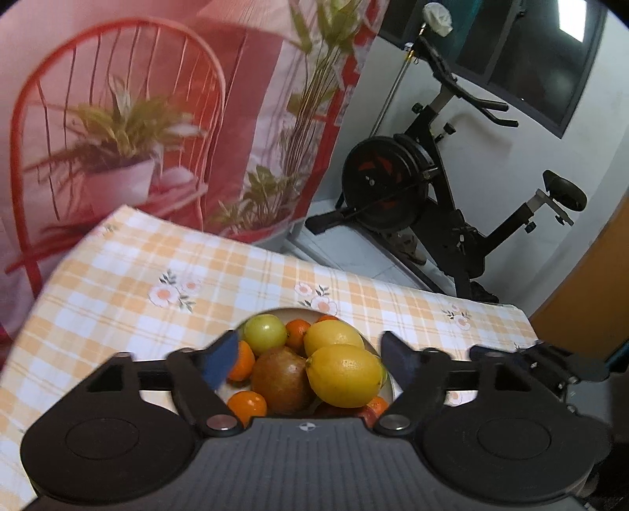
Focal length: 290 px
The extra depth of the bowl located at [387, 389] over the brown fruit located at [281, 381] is 0.067 m.
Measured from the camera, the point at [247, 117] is 0.580 m away.
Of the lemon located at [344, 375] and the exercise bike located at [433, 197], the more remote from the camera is the exercise bike.
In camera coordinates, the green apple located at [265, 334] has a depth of 0.287 m.
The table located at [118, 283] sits 0.318 m from the camera.
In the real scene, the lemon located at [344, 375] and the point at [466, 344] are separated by 0.328 m, point to point.
